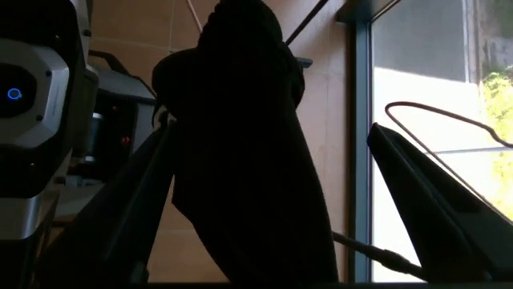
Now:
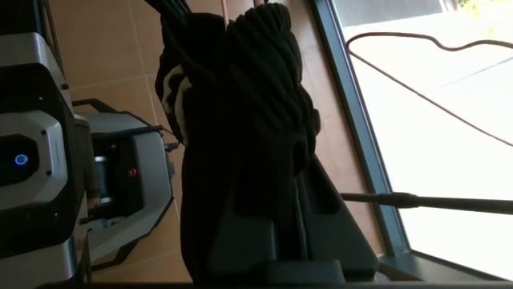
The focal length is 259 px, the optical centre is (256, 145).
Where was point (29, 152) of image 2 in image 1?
[25, 89]
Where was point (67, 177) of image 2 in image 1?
[58, 128]
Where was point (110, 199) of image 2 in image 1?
[93, 159]
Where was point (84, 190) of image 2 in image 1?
[71, 147]
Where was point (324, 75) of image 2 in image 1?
[342, 105]
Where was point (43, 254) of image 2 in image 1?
[4, 203]
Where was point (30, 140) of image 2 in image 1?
[30, 77]
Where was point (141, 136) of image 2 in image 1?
[145, 105]
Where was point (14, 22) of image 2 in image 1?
out of view
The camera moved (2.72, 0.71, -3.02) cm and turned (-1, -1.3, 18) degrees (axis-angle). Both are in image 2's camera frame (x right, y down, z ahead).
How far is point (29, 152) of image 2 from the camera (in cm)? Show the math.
Same point in image 1: (25, 89)
Lens distortion: too large to triangulate
Estimated depth ~ 38.0 cm
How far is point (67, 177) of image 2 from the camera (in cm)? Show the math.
Same point in image 1: (58, 128)
Lens distortion: small
Corrected for the turn = (58, 128) rotated by (1, 1.3, -18) degrees = (71, 184)
Shift in y = 184 - 177 = 7 px, too small to triangulate
Estimated depth ~ 38.9 cm
